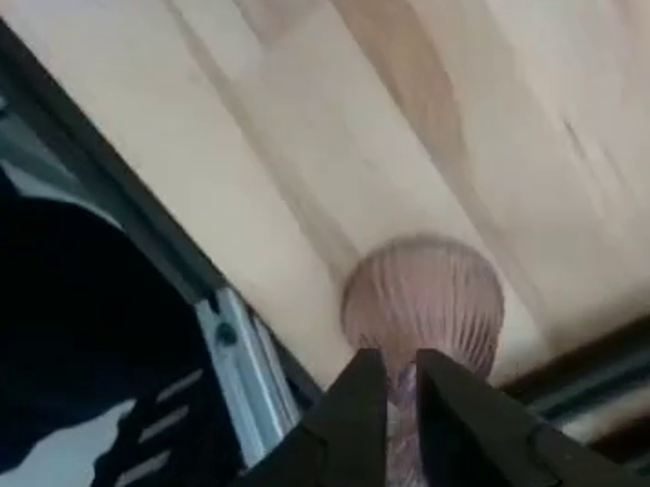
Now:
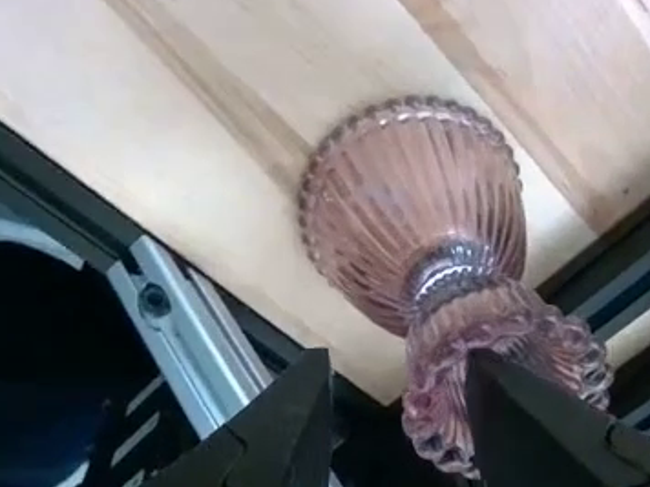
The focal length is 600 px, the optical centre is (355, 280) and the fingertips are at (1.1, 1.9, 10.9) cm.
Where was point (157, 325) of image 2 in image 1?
[224, 353]
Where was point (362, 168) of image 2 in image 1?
[391, 282]
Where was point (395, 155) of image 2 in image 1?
[416, 280]
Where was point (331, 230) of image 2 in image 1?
[363, 320]
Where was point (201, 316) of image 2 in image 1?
[257, 354]
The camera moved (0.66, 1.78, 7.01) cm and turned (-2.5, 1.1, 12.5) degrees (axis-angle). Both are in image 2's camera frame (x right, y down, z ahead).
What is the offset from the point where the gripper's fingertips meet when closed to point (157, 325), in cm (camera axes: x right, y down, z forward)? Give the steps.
Same point in image 1: (224, 353)
Lens distortion: small
Without the rotation = (224, 353) rotated by (2.5, -1.1, -12.5) degrees = (229, 355)
Parallax in x = 229 - 157 = 72 px
Pixels from centre = 229 - 355 = -126 px
Depth = (focal length × move right - pixels from centre × move ahead) / parallax = (600 × 0.66 - (-126) × 7.01) / 72 = (396 - (-883.26)) / 72 = 1279.26 / 72 = 17.8 cm
Right of the camera = (x - centre x) × depth / focal length = (157 - 355) × 17.8 / 600 = -5.9 cm
Down from the camera = (y - centre y) × depth / focal length = (325 - 280) × 17.8 / 600 = 1.3 cm
Offset = (right, down, depth) - fingertips = (-5.9, 1.3, 17.8) - (1.1, 1.9, 10.9) = (-7.0, -0.6, 6.9) cm
Would the fingertips close on that exact spot? no
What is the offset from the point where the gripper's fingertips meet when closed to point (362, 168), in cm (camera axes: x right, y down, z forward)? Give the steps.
Same point in image 1: (391, 282)
Lens distortion: small
Without the rotation = (391, 282) rotated by (2.5, -1.1, -12.5) degrees = (376, 249)
Parallax in y = 249 - 168 = 81 px
Pixels from centre = 249 - 280 = -31 px
Depth = (focal length × move down - pixels from centre × move ahead) / parallax = (600 × 1.78 - (-31) × 7.01) / 81 = (1068 - (-217.31)) / 81 = 1285.31 / 81 = 15.9 cm
Right of the camera = (x - centre x) × depth / focal length = (362 - 355) × 15.9 / 600 = 0.2 cm
Down from the camera = (y - centre y) × depth / focal length = (168 - 280) × 15.9 / 600 = -3.0 cm
Offset = (right, down, depth) - fingertips = (0.2, -3.0, 15.9) - (1.1, 1.9, 10.9) = (-0.9, -4.9, 5.0) cm
Would the fingertips close on that exact spot? no
